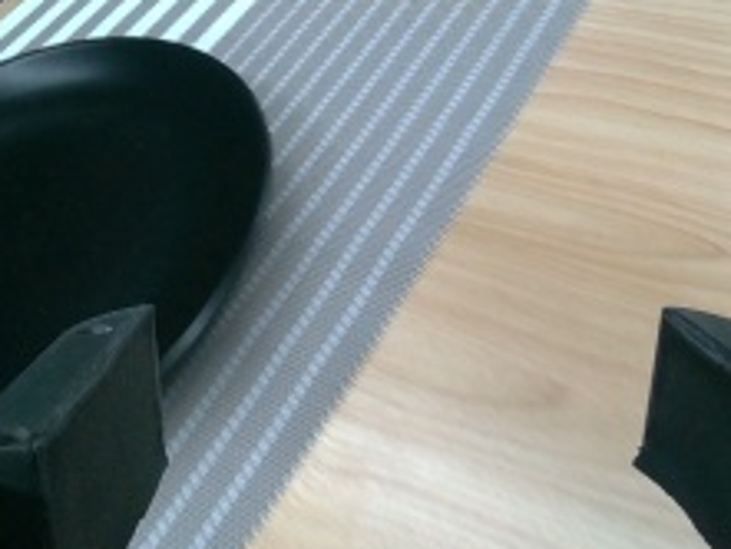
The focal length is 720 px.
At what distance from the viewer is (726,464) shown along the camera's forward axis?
8.2cm

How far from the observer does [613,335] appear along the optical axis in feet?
0.66

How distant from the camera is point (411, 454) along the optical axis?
193mm

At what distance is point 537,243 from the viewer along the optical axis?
8.94 inches

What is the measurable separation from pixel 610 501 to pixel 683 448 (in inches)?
3.68

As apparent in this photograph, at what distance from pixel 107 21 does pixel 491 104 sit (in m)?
0.21

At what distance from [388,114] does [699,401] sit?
209mm

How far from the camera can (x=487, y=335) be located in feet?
0.69

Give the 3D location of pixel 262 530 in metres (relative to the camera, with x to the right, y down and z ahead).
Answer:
(-0.027, 0.069, 0.188)

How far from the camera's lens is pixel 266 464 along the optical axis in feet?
0.66

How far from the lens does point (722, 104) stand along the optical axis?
0.809ft

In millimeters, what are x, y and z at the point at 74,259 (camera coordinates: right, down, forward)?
(-107, -5, 262)

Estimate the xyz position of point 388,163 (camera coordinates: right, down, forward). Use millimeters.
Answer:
(8, -40, 262)

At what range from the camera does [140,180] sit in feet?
0.91

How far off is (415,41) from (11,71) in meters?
0.17

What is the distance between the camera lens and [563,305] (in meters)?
0.21

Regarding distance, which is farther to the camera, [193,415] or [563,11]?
[563,11]

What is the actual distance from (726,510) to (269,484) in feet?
0.45

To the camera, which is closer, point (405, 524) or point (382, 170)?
point (405, 524)

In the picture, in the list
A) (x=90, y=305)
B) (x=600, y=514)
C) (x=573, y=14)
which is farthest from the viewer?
(x=573, y=14)

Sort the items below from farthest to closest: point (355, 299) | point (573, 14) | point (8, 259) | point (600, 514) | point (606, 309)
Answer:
point (573, 14), point (8, 259), point (355, 299), point (606, 309), point (600, 514)

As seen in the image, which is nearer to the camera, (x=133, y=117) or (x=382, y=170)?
(x=382, y=170)

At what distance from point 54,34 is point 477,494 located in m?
0.32
